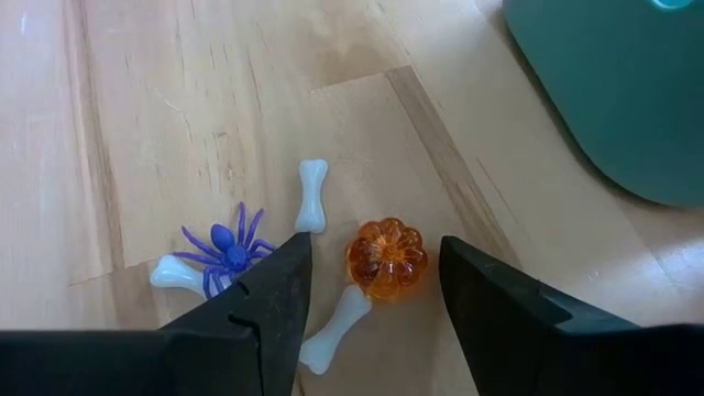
Looking through the camera, the point at column 582, row 305 is about 66mm away.
From the look of it, the point at column 355, row 200 is 118mm from the camera.
distance from the point at column 355, row 200 to the point at column 441, row 223 is roughly 29mm
